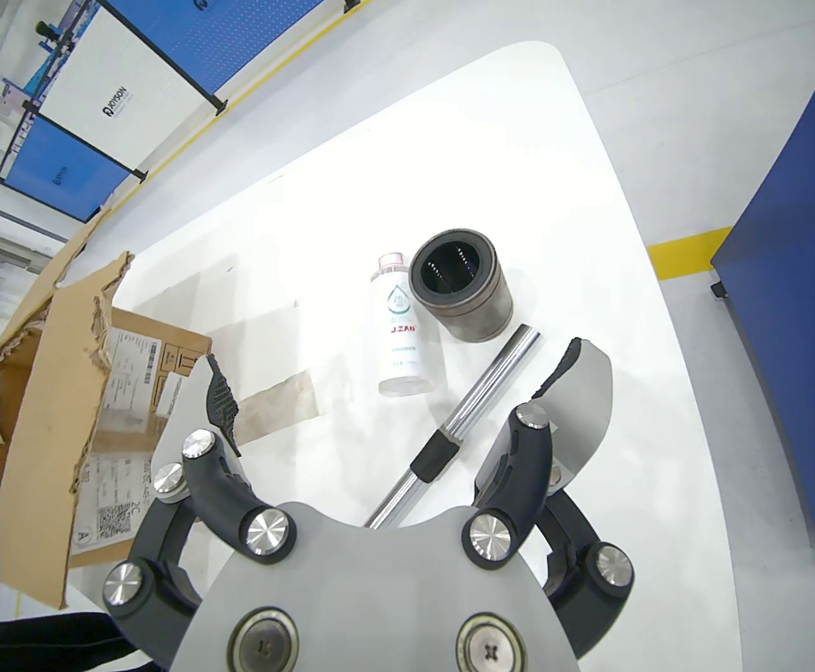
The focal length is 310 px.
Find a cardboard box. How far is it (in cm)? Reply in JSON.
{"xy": [58, 357], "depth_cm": 22.3}
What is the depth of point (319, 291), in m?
0.328
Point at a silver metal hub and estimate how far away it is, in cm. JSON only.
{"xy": [123, 581], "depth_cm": 6.1}
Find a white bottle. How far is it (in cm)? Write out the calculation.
Pixel: (403, 377)
Edge pixels: (376, 329), (418, 320)
Size in pixels = √((418 − 376)² + (329 − 320)²) = 43 px
Actual size ≈ 3.1 cm
Distance = focal length × actual size / size in pixels = 310 × 3.1 / 43 = 22.3 cm
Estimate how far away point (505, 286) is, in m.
0.183
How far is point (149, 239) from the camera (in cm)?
256.2
